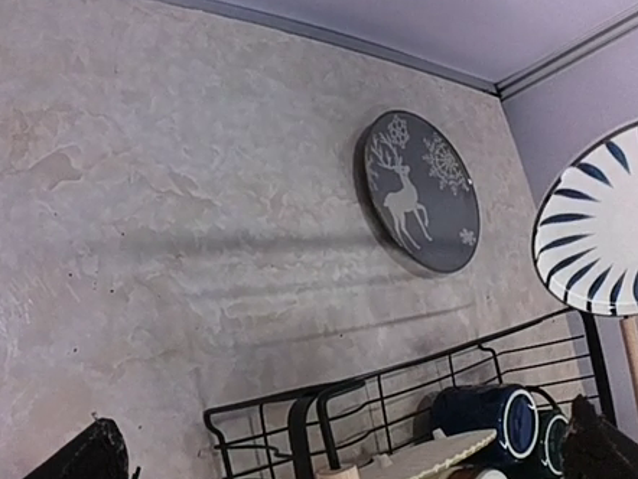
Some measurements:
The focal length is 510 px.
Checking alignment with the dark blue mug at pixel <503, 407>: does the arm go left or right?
Right

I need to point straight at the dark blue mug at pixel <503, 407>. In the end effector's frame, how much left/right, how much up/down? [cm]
15.6 centimeters right and 28.0 centimeters down

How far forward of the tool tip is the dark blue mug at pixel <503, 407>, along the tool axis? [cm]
23.8 centimeters

